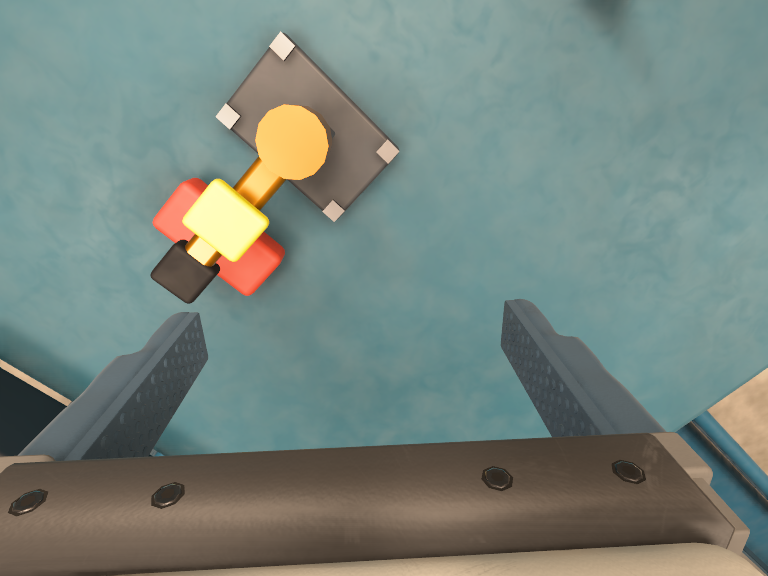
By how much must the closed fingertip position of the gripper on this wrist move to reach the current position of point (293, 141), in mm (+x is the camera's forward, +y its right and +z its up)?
(149, -54, 120)

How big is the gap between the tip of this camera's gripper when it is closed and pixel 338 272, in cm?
33.3

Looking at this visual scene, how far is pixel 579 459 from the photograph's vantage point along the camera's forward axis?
2.78 inches

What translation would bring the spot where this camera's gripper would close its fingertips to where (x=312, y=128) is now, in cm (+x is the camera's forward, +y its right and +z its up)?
(14.6, -4.0, 12.9)

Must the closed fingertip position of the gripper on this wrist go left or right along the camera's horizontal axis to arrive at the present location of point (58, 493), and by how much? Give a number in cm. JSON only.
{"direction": "left", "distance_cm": 3.9}

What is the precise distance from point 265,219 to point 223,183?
0.038 meters

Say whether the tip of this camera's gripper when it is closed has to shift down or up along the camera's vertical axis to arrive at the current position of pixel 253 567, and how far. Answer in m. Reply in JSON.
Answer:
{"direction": "down", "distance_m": 0.021}

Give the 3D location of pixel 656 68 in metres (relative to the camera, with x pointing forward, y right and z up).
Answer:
(0.425, 0.266, 0.215)

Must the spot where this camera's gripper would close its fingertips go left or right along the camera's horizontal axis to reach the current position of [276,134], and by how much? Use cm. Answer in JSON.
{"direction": "left", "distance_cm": 6.6}

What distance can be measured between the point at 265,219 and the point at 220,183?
4.0cm

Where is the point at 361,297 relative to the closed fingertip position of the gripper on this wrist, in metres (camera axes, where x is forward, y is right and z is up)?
(0.342, -0.015, 0.004)

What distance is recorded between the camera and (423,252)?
48.7 centimetres

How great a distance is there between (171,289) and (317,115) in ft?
0.594

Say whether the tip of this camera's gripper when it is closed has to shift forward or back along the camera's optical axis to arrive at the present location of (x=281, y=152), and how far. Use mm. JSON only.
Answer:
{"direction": "forward", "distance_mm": 151}

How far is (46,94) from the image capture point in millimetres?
410

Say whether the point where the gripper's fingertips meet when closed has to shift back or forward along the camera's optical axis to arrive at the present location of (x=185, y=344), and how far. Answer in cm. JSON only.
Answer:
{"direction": "back", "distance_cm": 2.0}

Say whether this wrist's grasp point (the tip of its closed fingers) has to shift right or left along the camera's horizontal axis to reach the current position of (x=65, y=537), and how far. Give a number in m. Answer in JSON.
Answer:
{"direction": "left", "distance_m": 0.033}

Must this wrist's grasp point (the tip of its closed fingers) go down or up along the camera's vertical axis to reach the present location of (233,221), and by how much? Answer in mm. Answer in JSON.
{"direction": "up", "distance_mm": 65}

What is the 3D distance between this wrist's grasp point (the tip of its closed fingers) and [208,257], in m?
0.227

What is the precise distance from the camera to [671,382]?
0.571m
